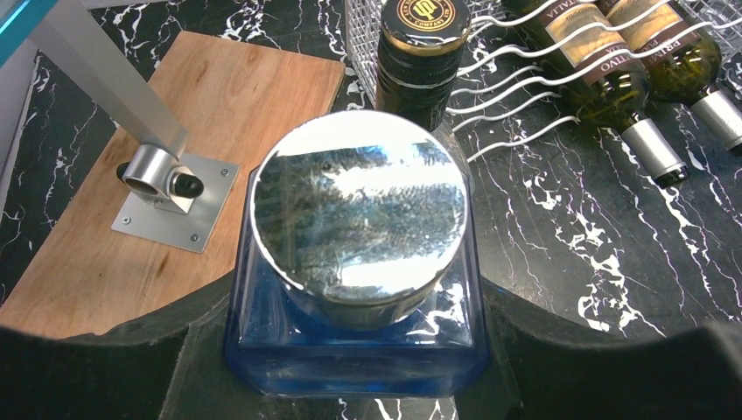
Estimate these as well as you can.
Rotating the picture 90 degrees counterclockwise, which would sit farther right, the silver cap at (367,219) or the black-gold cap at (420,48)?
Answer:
the silver cap
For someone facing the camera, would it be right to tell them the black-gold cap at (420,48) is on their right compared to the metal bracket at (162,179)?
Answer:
no
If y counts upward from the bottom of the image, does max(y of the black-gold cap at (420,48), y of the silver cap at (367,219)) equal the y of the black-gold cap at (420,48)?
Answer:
yes
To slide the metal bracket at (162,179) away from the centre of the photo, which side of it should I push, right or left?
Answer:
right
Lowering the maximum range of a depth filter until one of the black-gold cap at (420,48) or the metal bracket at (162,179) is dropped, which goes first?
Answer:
the metal bracket
